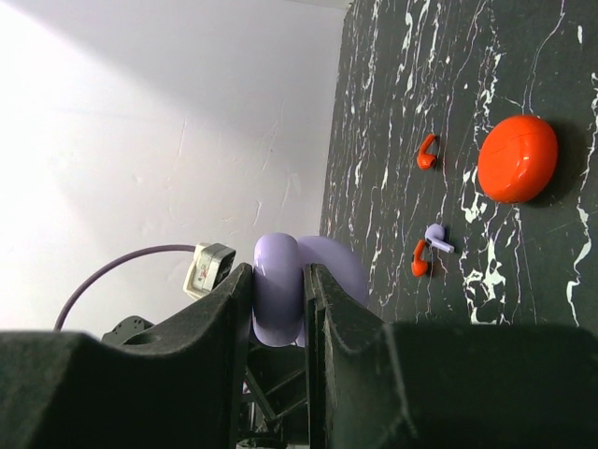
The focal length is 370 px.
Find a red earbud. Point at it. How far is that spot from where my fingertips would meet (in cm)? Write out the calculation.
Where the fingertips would meet: pixel (279, 269), depth ≈ 14.9 cm
Red earbud: pixel (426, 161), depth ≈ 31.9 cm
Ahead = object depth - fingertip depth = 31.9 - 14.9 = 17.0 cm
Right of the fingertips ≈ 11.8 cm
Down from the fingertips ≈ -7.5 cm
Total distance = √(ahead² + right² + down²) = √(17.0² + 11.8² + (-7.5)²) = 22.0 cm
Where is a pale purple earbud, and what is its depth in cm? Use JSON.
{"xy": [434, 233], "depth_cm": 29.3}
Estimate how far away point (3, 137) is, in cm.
75.4
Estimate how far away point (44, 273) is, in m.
0.793
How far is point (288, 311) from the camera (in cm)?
13.5
